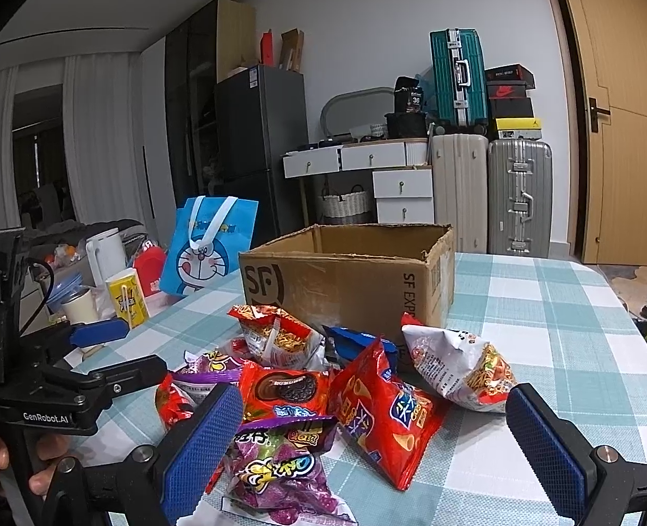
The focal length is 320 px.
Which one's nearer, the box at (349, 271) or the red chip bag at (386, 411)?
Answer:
red chip bag
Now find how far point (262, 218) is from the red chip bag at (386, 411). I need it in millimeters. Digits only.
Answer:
2491
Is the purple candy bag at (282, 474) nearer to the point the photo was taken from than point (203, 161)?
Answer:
Yes.
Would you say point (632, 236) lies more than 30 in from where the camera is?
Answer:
Yes.
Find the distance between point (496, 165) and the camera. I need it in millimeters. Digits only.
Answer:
1617
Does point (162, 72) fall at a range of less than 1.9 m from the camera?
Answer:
No.
